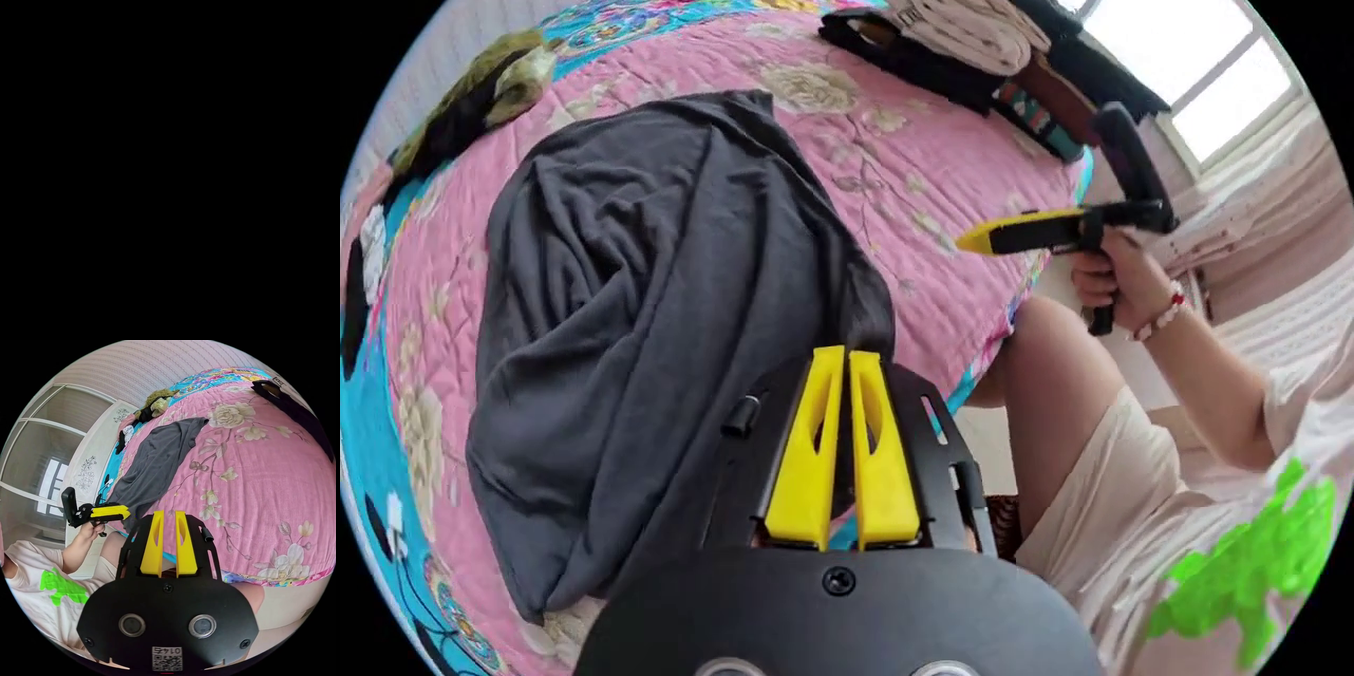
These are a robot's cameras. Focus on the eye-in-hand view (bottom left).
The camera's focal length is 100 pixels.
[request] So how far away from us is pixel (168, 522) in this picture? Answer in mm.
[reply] 217 millimetres
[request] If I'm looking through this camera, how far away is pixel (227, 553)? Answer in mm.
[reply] 132 millimetres
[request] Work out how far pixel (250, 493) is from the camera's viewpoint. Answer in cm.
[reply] 12.2 centimetres
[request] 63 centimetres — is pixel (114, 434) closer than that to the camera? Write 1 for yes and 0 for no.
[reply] 0
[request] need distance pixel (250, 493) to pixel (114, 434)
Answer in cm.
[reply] 137.8 centimetres
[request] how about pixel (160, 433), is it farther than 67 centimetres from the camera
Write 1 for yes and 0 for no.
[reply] 0
